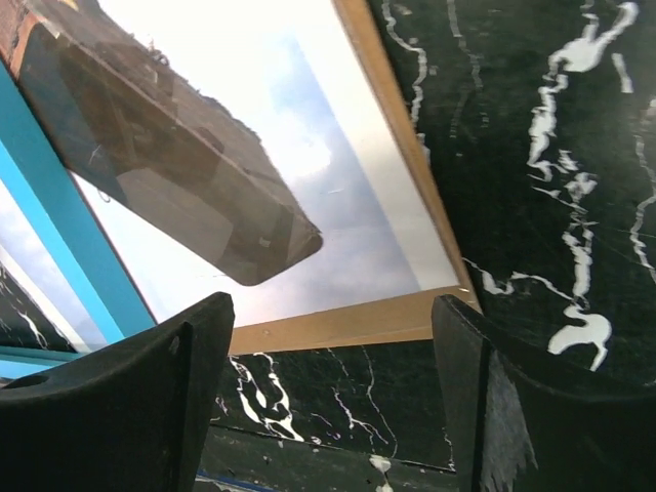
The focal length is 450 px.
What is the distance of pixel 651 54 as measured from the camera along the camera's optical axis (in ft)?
0.371

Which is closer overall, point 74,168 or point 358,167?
point 358,167

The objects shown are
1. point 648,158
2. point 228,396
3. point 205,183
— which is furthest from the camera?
point 228,396

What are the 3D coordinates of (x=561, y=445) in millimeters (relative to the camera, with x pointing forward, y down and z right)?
(60, 28, 33)

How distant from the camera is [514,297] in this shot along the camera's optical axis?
16.7cm

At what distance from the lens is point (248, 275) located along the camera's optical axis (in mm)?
215

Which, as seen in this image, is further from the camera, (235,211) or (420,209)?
(235,211)

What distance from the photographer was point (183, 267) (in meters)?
0.234

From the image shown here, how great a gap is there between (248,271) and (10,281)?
229mm

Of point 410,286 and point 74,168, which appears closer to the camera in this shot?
point 410,286

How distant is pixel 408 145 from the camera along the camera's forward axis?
0.149 metres

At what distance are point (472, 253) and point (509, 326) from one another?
0.036 meters

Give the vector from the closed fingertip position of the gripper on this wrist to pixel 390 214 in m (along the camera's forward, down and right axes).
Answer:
(0.016, -0.031, 0.022)

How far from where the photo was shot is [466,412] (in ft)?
0.350

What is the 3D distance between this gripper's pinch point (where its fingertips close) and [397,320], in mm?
51

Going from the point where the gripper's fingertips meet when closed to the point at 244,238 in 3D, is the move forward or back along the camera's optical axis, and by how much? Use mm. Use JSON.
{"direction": "forward", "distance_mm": 55}

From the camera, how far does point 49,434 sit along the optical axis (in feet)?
0.198

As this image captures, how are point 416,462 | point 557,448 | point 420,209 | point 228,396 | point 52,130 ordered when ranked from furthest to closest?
point 228,396, point 416,462, point 52,130, point 420,209, point 557,448

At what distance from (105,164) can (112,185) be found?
0.035 feet

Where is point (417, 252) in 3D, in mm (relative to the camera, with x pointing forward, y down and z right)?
(168, 3, 34)

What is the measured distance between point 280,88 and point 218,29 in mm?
30

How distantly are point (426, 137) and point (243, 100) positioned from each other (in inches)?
2.76

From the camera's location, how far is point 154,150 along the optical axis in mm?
201

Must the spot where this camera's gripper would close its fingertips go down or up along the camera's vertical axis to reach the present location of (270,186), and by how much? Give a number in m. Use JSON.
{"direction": "up", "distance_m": 0.044}

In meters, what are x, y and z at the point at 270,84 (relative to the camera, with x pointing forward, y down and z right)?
(0.160, -0.058, -0.020)

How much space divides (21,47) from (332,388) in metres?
0.220

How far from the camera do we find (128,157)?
0.211 meters
